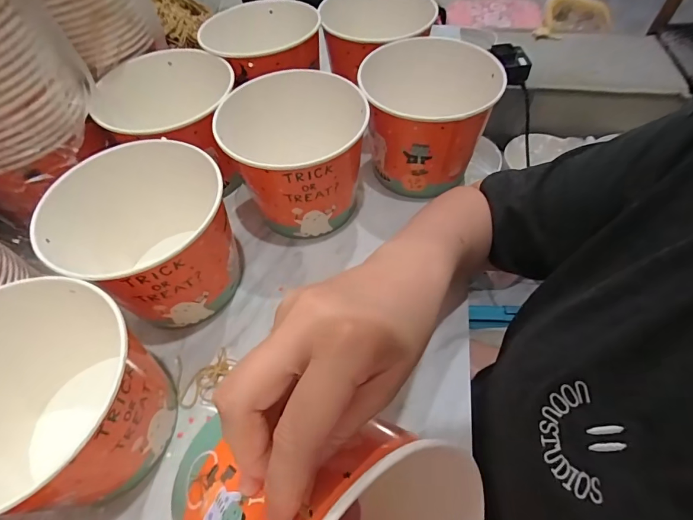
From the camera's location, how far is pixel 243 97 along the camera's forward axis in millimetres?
451

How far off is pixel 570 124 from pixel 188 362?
2.833 ft

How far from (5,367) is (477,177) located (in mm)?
763

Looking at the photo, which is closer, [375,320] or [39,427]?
[375,320]

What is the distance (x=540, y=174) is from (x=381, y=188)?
0.226 metres

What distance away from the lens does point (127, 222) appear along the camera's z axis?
1.386ft

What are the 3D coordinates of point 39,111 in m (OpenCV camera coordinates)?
(-0.289, -0.141, 0.365)

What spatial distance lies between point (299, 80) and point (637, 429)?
0.441m

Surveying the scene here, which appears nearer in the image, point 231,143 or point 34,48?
point 34,48

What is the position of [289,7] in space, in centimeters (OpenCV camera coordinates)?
(-8.2, -36.0, 55.3)

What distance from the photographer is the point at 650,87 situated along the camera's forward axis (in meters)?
0.756

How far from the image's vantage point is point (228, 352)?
1.313 feet

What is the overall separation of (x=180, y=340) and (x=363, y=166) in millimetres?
333

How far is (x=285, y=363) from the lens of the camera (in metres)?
0.161

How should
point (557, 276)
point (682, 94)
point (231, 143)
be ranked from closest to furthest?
point (557, 276) < point (231, 143) < point (682, 94)

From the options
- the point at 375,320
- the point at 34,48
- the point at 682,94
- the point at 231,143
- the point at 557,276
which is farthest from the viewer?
the point at 682,94

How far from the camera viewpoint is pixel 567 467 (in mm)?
238

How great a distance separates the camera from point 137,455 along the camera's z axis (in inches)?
12.21

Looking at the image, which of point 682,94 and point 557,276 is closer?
point 557,276

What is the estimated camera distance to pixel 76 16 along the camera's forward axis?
42.2cm

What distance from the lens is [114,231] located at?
0.416 m

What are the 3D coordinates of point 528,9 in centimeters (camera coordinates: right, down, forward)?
(49.3, -68.1, 105.0)

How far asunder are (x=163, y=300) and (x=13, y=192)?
0.197m
